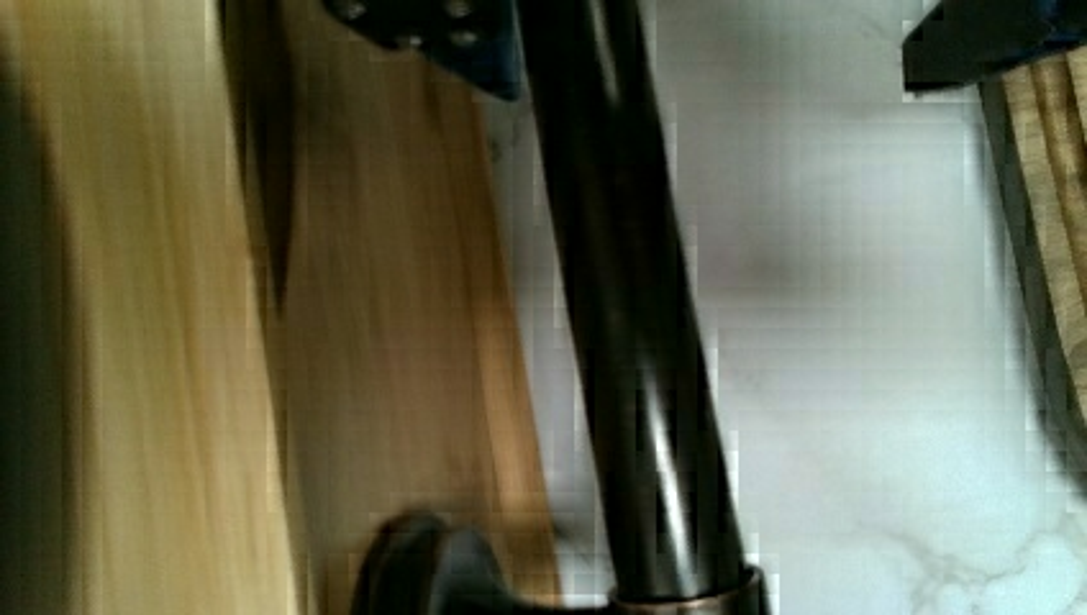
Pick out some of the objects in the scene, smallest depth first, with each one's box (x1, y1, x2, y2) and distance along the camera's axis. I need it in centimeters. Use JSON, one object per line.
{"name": "striped wooden cutting board", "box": [0, 0, 556, 615], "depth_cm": 10.8}
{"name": "wooden board", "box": [279, 0, 556, 612], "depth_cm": 15.1}
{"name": "wooden board", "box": [982, 49, 1087, 489], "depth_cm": 18.5}

